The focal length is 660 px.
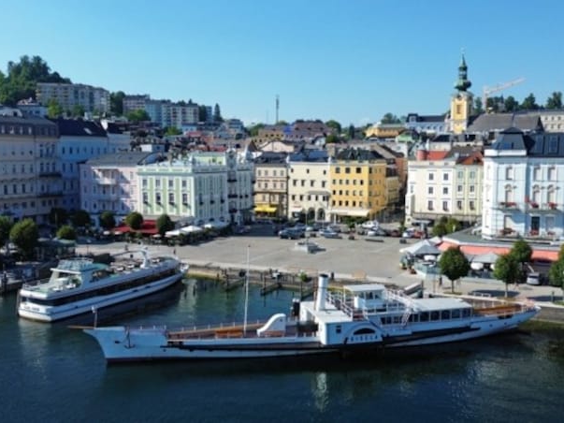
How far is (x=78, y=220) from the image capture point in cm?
7286

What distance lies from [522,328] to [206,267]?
27.2 m

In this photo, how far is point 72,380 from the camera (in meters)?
32.4

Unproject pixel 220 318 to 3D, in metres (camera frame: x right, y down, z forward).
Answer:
(-4.01, 6.96, 42.80)

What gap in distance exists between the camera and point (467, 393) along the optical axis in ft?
102

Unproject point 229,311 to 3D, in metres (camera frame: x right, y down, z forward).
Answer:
(-3.58, 6.80, 44.96)

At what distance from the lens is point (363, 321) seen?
36.3 meters

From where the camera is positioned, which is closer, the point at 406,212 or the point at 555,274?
the point at 555,274

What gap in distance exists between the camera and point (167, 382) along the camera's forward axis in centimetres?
3282

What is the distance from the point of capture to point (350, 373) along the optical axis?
34.3 m

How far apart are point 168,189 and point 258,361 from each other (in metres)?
41.9

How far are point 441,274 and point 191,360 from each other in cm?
2068

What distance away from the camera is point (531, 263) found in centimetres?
4954

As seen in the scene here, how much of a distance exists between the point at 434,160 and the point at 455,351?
4129 cm

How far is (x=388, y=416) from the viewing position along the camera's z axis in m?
28.7

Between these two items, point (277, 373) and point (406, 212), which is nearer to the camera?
point (277, 373)

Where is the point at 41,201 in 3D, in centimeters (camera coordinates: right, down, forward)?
(-2902, -118, 7946)

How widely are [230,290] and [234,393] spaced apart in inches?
809

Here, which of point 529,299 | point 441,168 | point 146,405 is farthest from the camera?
point 441,168

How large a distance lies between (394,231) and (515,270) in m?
31.2

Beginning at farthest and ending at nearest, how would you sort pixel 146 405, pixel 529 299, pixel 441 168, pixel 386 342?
pixel 441 168
pixel 529 299
pixel 386 342
pixel 146 405

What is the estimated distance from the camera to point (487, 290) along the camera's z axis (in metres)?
47.0

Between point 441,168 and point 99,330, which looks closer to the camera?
point 99,330
